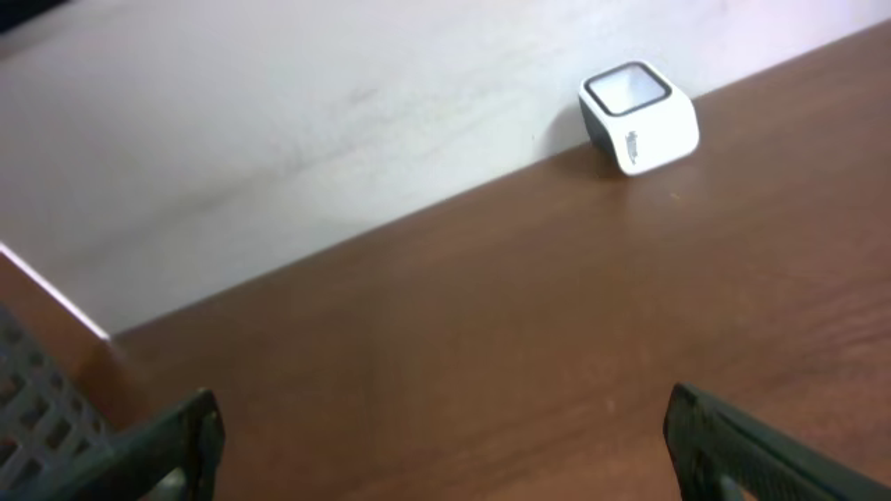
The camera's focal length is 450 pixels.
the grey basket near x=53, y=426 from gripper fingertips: 13.7 in
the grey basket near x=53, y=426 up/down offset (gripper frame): 6.6 in down
